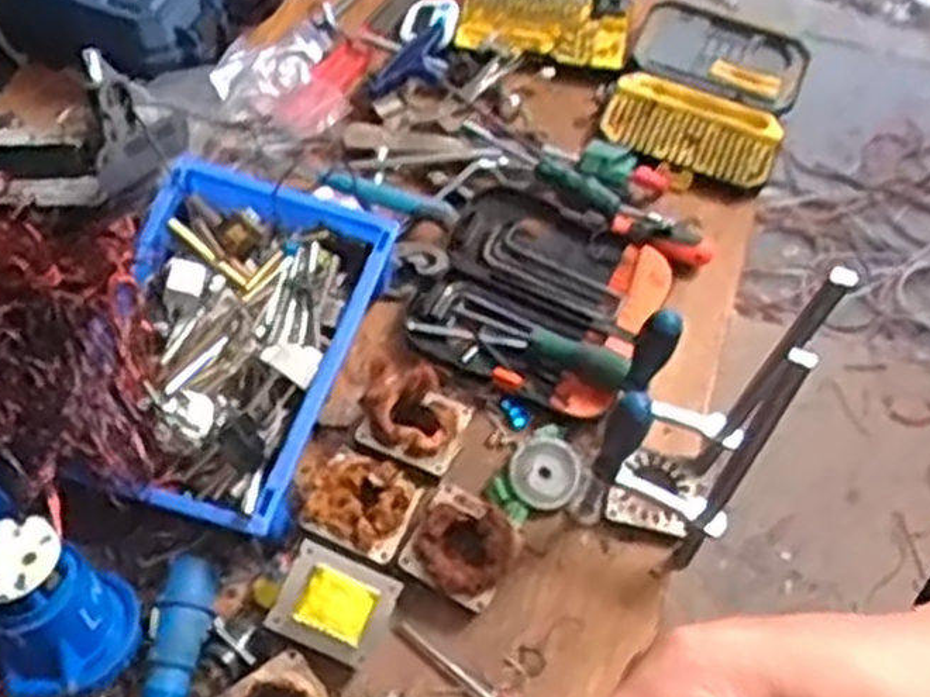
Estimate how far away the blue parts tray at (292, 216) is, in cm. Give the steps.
Edge pixels: (287, 188), (177, 515)
Physical size ~ 29.8 cm
Size in pixels = sqrt((287 - 177)**2 + (515 - 188)**2) = 345 px
Focal length ~ 1060 px
Distance from the camera = focal length * physical size / size in pixels = 1060 * 29.8 / 345 = 91.6 cm
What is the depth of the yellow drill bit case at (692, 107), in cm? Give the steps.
Edge pixels: (616, 78), (783, 139)
Physical size ~ 19.4 cm
Size in pixels = sqrt((783 - 616)**2 + (139 - 78)**2) = 178 px
Distance from the camera = focal length * physical size / size in pixels = 1060 * 19.4 / 178 = 115.5 cm
